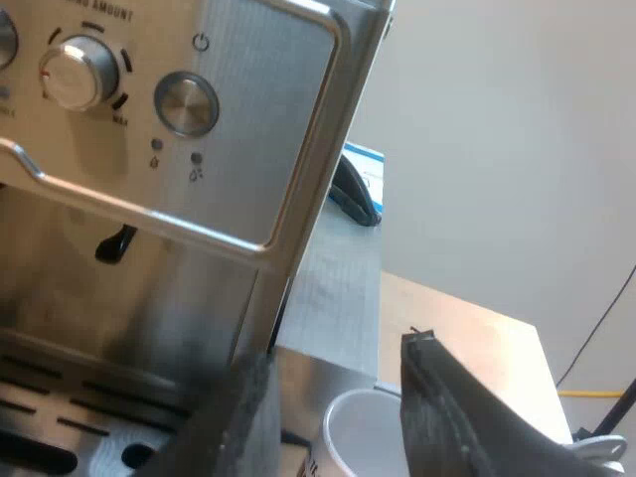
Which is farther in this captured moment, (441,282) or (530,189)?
(441,282)

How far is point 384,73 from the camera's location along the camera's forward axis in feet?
3.111

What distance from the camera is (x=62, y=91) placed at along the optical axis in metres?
0.180

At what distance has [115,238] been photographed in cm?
27.7

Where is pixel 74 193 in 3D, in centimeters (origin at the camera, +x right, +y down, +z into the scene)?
(-8.5, -1.9, 20.5)

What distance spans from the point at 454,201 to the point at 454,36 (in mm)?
263

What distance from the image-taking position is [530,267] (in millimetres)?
1055

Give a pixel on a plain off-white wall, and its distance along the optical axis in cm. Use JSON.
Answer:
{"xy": [497, 148], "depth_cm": 97.0}

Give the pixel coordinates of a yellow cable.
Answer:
(596, 395)

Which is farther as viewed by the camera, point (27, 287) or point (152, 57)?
point (27, 287)

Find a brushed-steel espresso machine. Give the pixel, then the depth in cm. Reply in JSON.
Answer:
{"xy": [200, 148], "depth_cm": 19.5}

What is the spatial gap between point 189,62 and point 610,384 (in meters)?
1.147

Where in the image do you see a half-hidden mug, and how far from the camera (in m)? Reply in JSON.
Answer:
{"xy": [360, 435], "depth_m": 0.387}

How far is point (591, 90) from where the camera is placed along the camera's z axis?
0.912 metres

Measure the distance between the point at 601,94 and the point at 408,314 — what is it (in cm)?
50.6

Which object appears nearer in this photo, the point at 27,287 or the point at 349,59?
the point at 349,59

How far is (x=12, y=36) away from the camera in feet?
0.599

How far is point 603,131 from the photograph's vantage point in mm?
935

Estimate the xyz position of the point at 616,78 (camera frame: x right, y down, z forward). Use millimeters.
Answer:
(425, -253, 900)

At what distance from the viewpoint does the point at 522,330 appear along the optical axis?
0.718m

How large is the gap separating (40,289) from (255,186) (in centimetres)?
22.3
